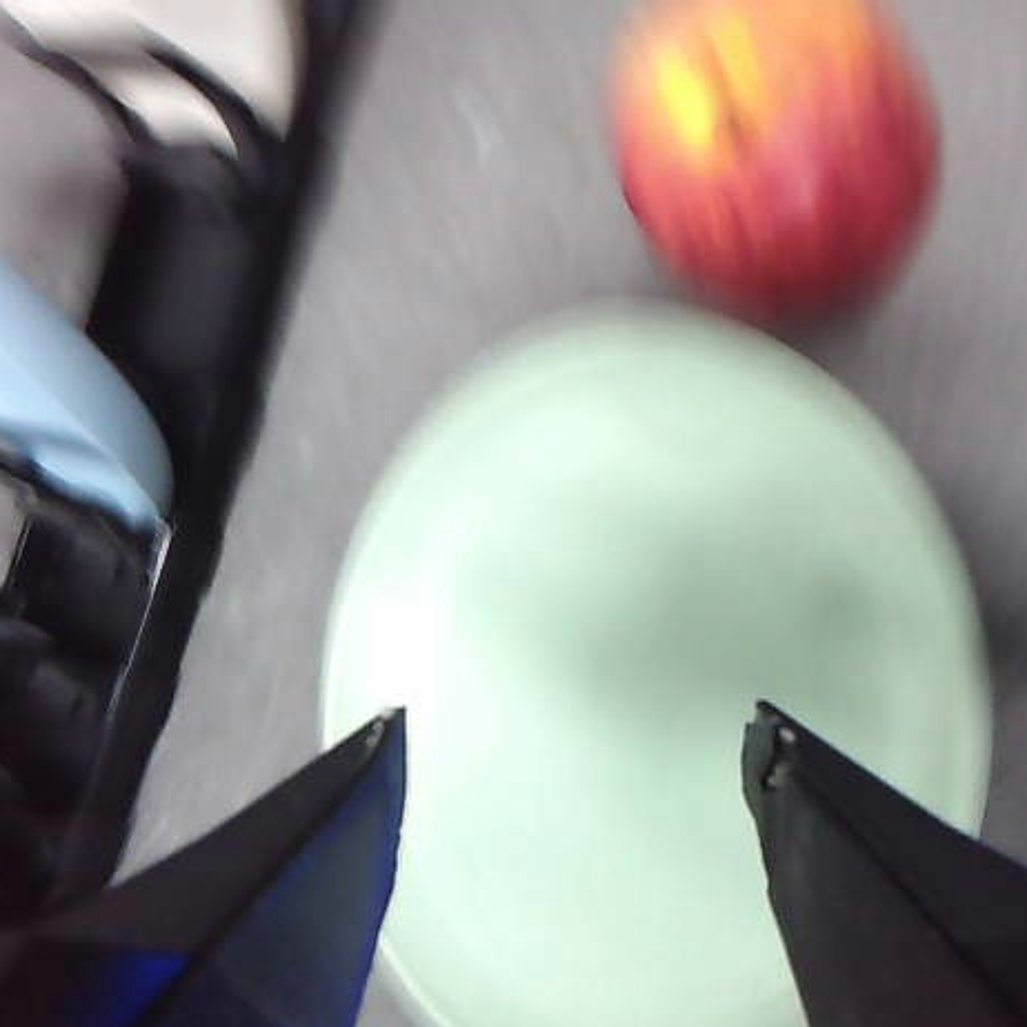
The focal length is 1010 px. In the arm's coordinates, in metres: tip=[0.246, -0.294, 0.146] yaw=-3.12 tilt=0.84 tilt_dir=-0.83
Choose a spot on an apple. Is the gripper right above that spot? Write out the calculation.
Apple: at (772, 121)
Going straight down, the gripper lands at: (920, 757)
Gap right in the picture: about 0.003 m
Gap up in the picture: about 0.129 m
Picture right, in the arm's axes = (cos(yaw), sin(yaw)) = (cos(-3.12), sin(-3.12)) = (-1.000, -0.022)
Picture up, in the arm's axes = (-sin(yaw), cos(yaw)) = (0.022, -1.000)
Move = gap right * picture right + gap up * picture up = 0.003 * (-1.000, -0.022) + 0.129 * (0.022, -1.000) = (0.000, -0.129) m
New position = tip + move = (0.246, -0.294) + (0.000, -0.129) = (0.246, -0.423) m
Distance to move = sqrt(0.000^2 + (-0.129)^2) = 0.129 m
Lined up (within 0.02 m)? 0.129 >= 0.02, so no
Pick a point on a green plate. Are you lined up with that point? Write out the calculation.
Green plate: at (647, 527)
Going straight down, the gripper lands at: (920, 757)
Gap right in the picture: about -0.073 m
Gap up in the picture: about 0.066 m
Picture right, in the arm's axes = (cos(yaw), sin(yaw)) = (cos(-3.12), sin(-3.12)) = (-1.000, -0.022)
Picture up, in the arm's axes = (-sin(yaw), cos(yaw)) = (0.022, -1.000)
Move = gap right * picture right + gap up * picture up = -0.073 * (-1.000, -0.022) + 0.066 * (0.022, -1.000) = (0.074, -0.064) m
New position = tip + move = (0.246, -0.294) + (0.074, -0.064) = (0.320, -0.358) m
Distance to move = sqrt(0.074^2 + (-0.064)^2) = 0.098 m
Lined up (within 0.02 m)? 0.098 >= 0.02, so no
